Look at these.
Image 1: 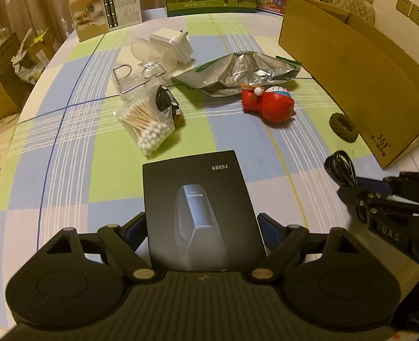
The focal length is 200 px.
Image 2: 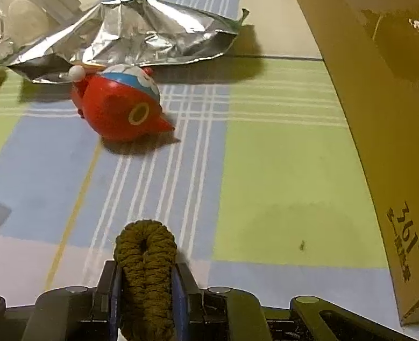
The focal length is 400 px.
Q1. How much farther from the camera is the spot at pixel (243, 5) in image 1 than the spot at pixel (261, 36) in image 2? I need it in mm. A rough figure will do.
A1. 128

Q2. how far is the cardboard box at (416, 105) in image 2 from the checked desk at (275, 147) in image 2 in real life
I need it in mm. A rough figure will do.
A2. 101

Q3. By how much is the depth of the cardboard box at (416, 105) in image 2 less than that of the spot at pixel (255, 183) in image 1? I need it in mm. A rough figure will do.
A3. 61

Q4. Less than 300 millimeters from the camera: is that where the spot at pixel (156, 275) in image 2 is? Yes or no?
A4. Yes.

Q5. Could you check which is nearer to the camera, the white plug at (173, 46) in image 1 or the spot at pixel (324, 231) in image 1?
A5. spot at pixel (324, 231) in image 1

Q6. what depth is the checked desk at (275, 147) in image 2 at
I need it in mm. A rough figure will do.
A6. 234

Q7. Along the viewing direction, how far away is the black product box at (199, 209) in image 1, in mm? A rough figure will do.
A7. 135

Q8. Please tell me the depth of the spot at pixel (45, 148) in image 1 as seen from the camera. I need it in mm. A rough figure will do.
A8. 218

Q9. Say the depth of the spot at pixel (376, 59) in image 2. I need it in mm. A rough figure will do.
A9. 180

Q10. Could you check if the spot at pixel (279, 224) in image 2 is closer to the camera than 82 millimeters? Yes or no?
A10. No.

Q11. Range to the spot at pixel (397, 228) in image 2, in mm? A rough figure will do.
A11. 169

